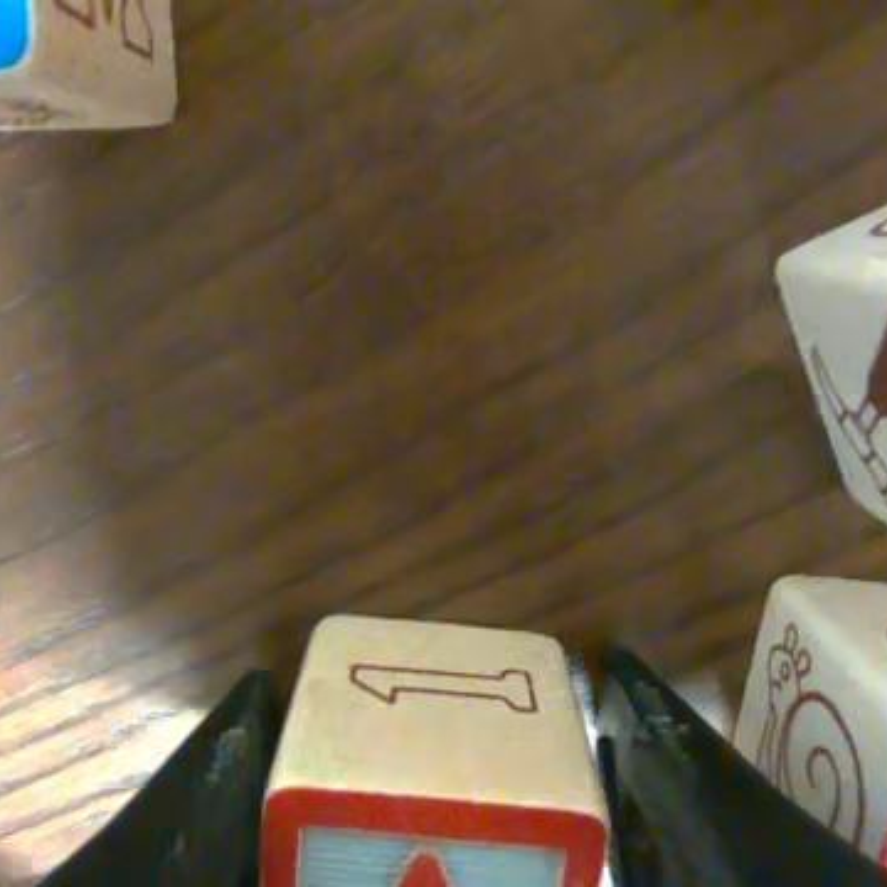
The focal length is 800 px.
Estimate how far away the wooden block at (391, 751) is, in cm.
7.7
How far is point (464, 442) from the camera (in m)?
0.090
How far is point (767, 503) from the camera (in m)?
0.091
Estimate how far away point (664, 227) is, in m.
0.084
